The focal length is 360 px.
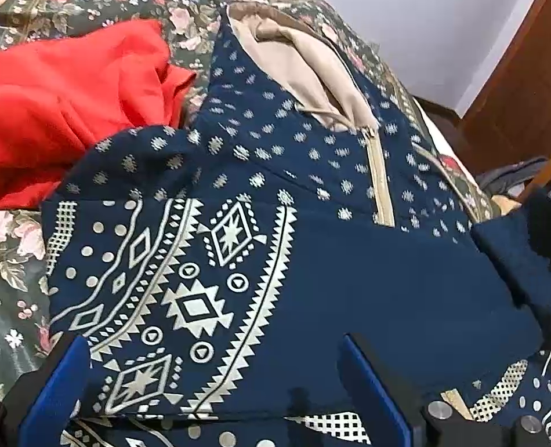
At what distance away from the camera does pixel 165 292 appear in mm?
193

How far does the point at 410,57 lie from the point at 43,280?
205.3cm

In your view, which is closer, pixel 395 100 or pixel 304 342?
pixel 304 342

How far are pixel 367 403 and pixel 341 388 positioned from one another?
8.5 cm

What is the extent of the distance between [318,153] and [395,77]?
494 millimetres

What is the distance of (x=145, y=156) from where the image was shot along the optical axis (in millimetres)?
218

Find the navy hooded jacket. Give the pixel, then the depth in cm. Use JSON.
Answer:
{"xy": [271, 239], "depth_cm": 22.6}

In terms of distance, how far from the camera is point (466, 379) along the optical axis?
18.9cm

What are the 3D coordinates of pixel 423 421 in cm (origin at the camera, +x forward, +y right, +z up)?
(6.8, 3.6, -4.4)

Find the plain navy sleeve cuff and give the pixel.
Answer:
[526, 268]

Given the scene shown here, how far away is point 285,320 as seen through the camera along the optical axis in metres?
0.189

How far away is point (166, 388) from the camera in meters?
0.147

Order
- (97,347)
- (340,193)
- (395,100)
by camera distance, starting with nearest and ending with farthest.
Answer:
(97,347) → (340,193) → (395,100)

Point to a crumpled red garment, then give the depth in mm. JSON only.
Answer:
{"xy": [50, 123], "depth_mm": 204}

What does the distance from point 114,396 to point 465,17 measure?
7.365 feet

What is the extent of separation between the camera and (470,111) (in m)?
2.004

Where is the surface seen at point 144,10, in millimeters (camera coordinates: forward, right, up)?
(440, -180, 324)

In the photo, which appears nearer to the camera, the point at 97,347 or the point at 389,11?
the point at 97,347

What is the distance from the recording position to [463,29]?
1.637 meters

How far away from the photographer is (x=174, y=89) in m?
0.274
